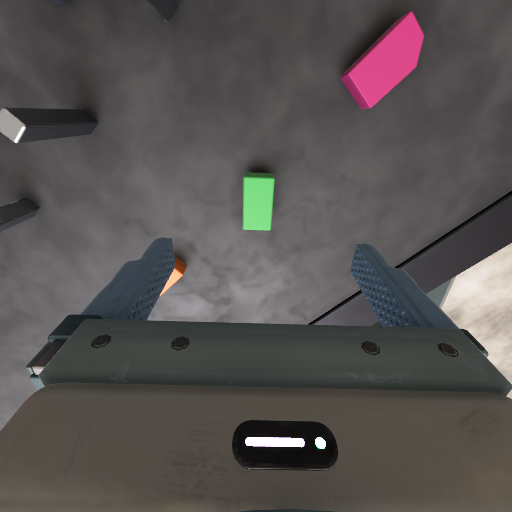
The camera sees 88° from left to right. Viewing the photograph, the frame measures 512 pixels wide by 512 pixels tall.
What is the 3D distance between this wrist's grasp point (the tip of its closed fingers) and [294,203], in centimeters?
13.8

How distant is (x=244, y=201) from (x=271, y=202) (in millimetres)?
27

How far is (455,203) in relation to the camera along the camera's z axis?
0.930ft

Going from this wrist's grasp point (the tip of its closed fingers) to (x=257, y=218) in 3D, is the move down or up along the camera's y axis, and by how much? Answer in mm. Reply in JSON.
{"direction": "up", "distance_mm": 38}

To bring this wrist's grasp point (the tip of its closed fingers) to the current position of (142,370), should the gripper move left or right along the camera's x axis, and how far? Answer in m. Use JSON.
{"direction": "left", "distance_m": 0.032}

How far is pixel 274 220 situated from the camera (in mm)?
293

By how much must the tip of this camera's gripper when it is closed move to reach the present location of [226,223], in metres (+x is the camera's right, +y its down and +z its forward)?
(-0.038, -0.036, 0.131)

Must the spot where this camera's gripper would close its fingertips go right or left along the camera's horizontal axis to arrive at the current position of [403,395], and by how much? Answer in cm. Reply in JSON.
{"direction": "right", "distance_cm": 2.8}

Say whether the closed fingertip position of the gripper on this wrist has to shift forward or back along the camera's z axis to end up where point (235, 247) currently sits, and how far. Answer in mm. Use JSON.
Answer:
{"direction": "forward", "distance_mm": 145}

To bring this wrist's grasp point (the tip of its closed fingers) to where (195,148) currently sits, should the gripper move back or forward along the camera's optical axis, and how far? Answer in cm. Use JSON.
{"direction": "forward", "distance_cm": 9.4}

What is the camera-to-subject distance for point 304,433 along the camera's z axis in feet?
0.162

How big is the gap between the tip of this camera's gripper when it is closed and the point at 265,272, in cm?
16.3

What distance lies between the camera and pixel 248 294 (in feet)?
1.121

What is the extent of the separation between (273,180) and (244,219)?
1.91 inches

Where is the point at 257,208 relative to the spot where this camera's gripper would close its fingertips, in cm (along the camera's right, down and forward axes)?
(-0.3, -4.7, 10.0)

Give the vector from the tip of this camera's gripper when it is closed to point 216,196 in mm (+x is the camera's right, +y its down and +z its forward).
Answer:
(-47, -63, 117)

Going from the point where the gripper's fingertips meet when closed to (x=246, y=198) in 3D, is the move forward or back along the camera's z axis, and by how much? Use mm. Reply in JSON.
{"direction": "forward", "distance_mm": 95}

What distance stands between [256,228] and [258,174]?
54 mm

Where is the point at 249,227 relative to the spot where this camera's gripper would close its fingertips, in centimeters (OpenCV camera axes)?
(-1.2, -2.9, 11.0)

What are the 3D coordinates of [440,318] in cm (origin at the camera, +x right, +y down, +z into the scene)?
(7.0, 2.4, 10.0)
